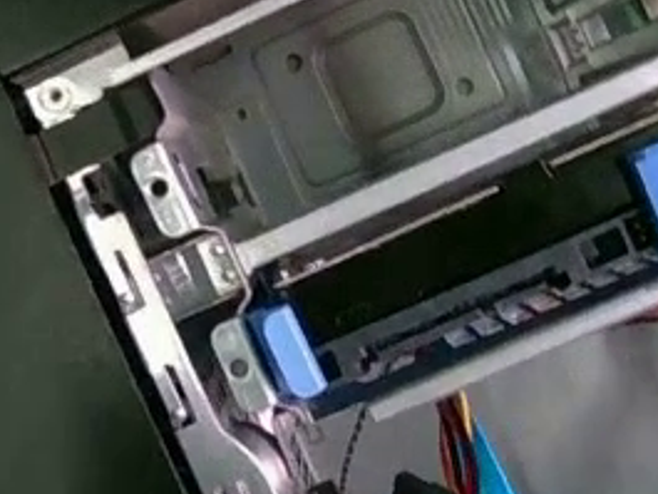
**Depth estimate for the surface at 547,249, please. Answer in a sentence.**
The surface at 547,249 appears at a camera distance of 185 millimetres.

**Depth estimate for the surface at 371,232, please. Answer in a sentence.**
The surface at 371,232 appears at a camera distance of 187 millimetres.

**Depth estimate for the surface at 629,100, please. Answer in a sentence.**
The surface at 629,100 appears at a camera distance of 184 millimetres.

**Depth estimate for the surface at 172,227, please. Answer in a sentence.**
The surface at 172,227 appears at a camera distance of 178 millimetres.

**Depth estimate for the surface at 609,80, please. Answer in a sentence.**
The surface at 609,80 appears at a camera distance of 183 millimetres.

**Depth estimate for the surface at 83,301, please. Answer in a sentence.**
The surface at 83,301 appears at a camera distance of 165 millimetres.

